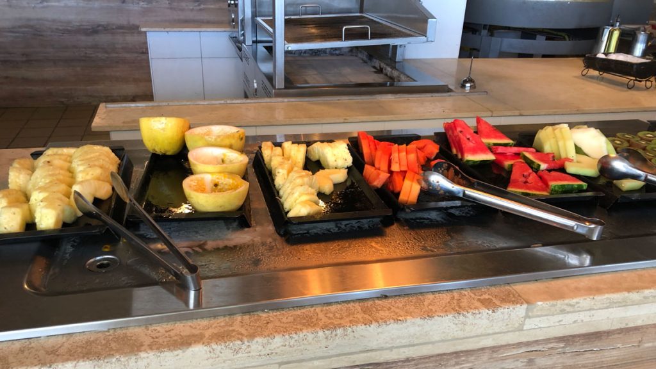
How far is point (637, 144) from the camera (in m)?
1.188
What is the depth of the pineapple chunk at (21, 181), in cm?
85.6
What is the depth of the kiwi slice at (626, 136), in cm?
124.5
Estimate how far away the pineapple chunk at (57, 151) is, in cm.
96.4
